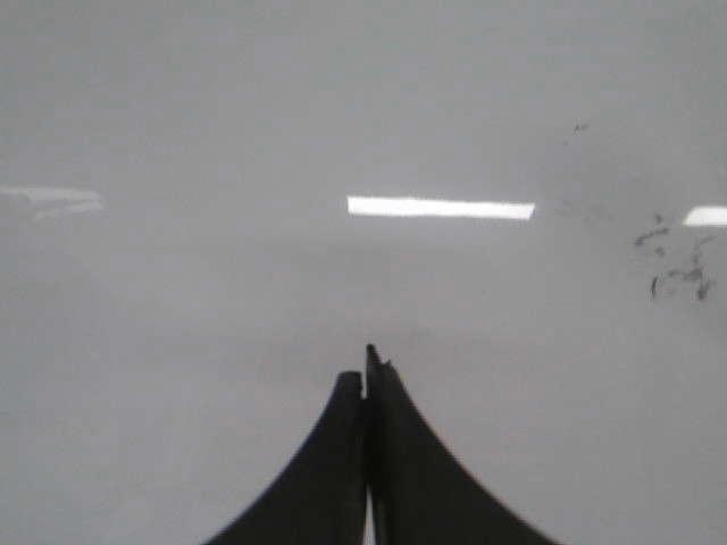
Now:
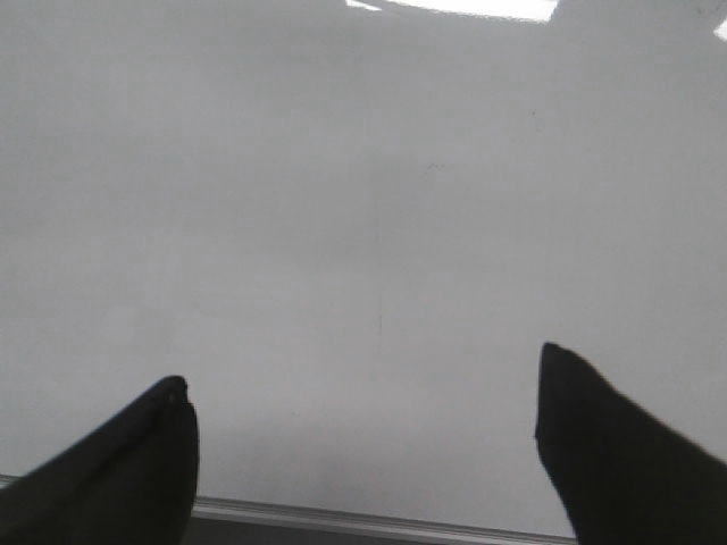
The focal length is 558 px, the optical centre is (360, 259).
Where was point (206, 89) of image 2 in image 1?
[247, 289]
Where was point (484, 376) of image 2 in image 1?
hidden
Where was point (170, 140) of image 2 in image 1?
[219, 326]
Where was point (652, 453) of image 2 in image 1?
on the gripper
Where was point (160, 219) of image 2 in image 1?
[206, 389]
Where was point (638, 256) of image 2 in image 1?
[585, 399]
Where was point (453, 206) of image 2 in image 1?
[434, 365]
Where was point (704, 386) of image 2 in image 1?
[669, 516]
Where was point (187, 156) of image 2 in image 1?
[231, 338]
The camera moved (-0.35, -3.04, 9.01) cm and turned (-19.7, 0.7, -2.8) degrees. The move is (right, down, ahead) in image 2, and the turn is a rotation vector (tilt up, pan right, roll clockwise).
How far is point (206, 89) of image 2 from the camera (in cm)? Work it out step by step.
In image 1: (247, 289)
Lens distortion: small
With the camera's turn undone = (247, 289) rotated by (19.7, -0.7, 2.8) degrees = (238, 86)
Disparity in x = 238 − 206 = 32 px
Pixels from centre = 238 − 360 = -122 px
Depth = (focal length × move right − pixels from centre × move ahead) / disparity = (558 × (-0.35) − (-122) × 9.01) / 32 = (-195.3 − (-1099.22)) / 32 = 903.92 / 32 = 28.2 cm
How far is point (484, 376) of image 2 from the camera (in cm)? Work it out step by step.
In image 1: hidden, so can't triangulate
Depth by eye ≈ 33.7 cm
